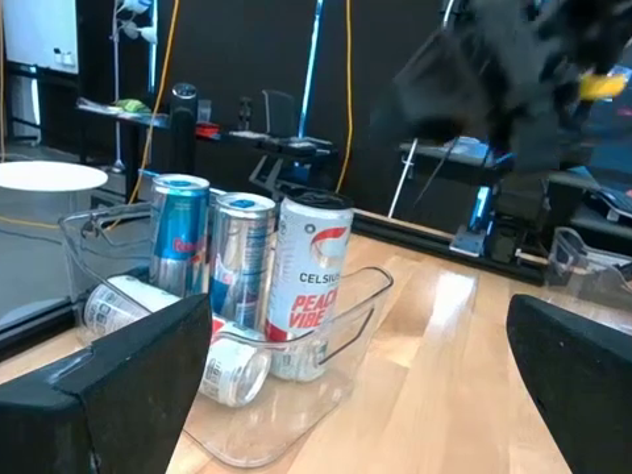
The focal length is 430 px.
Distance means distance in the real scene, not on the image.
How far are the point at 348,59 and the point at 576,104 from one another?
2591mm

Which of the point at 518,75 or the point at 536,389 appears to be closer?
the point at 536,389

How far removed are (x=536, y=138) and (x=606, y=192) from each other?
3.327ft

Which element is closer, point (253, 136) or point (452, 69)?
point (452, 69)

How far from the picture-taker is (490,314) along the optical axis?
569 millimetres

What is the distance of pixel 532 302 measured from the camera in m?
0.10

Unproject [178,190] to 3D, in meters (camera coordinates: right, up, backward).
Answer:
(-0.125, 0.042, -0.385)

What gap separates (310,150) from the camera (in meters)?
2.53

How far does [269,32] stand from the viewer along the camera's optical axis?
106.66 inches

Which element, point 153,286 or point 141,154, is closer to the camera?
point 153,286

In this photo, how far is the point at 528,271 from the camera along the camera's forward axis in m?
0.70

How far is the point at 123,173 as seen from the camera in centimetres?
338.8

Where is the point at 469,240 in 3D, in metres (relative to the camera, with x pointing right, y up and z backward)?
(0.284, -0.006, -0.794)

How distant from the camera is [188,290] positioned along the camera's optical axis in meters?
0.41

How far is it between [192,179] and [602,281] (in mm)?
533

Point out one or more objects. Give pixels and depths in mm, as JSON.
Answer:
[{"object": "white can", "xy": [310, 285], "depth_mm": 327}]

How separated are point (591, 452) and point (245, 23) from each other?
3.03 m

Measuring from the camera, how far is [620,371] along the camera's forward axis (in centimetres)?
7.1
